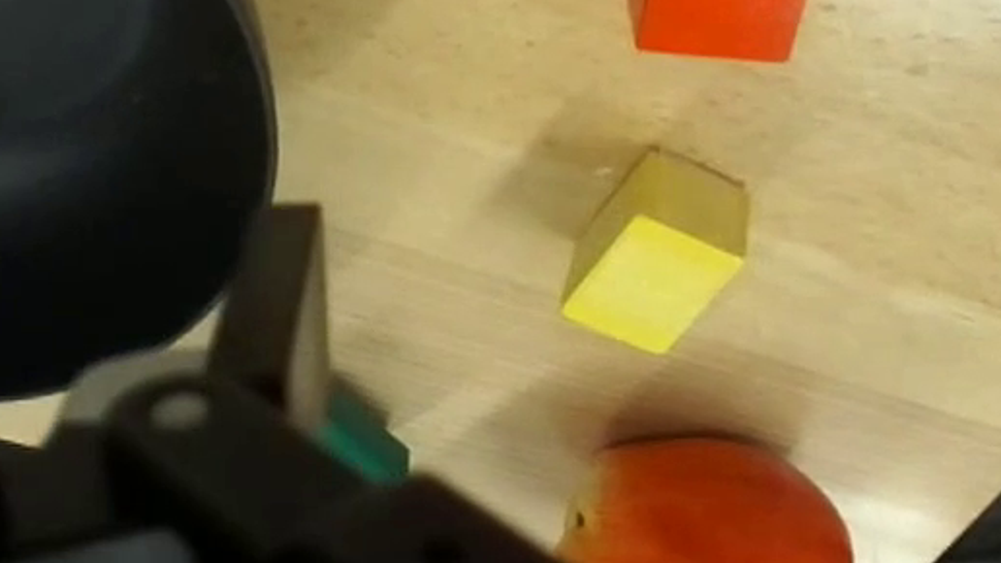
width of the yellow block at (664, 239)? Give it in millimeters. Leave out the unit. 37
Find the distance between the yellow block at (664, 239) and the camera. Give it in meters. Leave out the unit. 0.365
